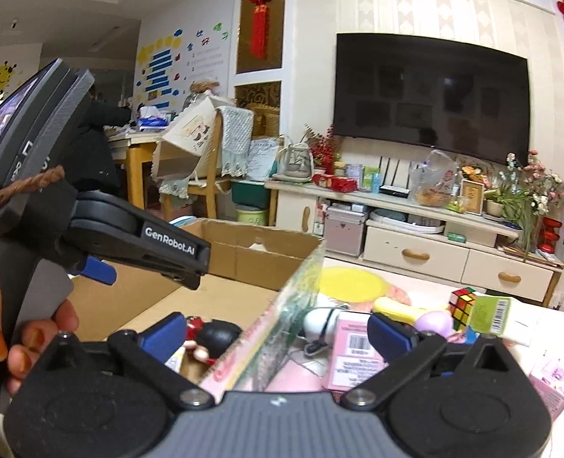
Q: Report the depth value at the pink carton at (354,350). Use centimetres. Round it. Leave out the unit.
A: 20
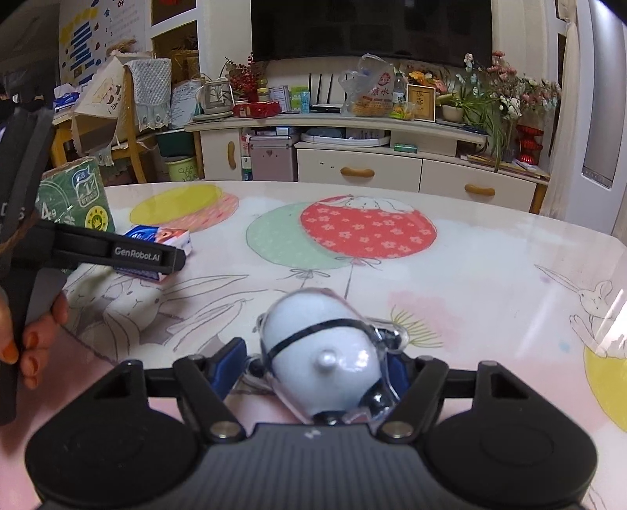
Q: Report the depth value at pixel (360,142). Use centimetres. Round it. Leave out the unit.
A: 108
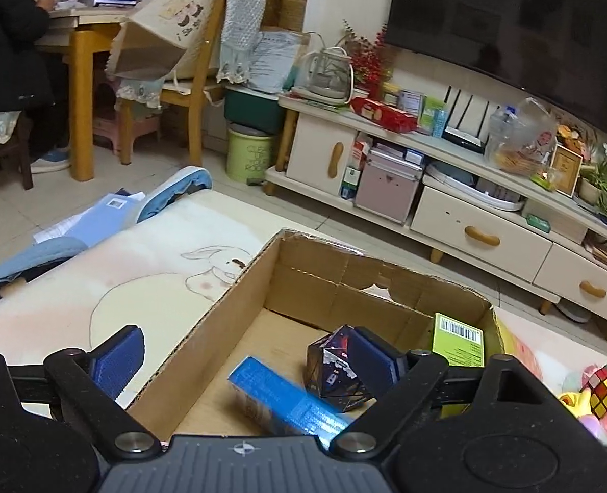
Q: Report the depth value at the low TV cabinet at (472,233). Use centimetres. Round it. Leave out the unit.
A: 124
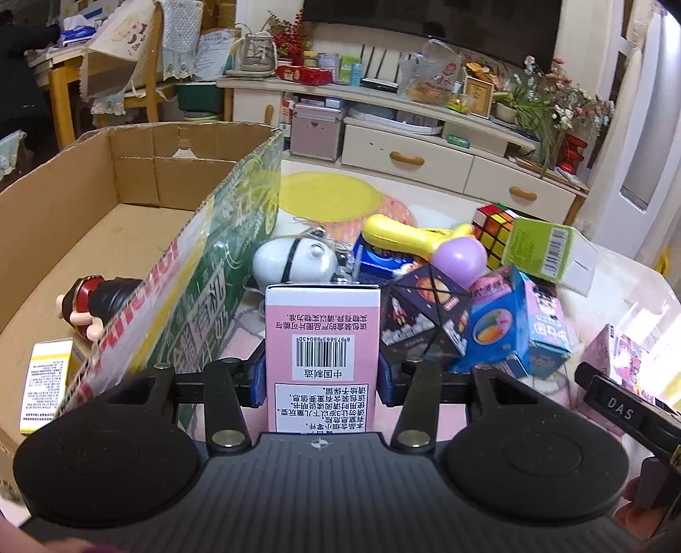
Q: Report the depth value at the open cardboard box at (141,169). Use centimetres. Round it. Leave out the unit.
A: 29
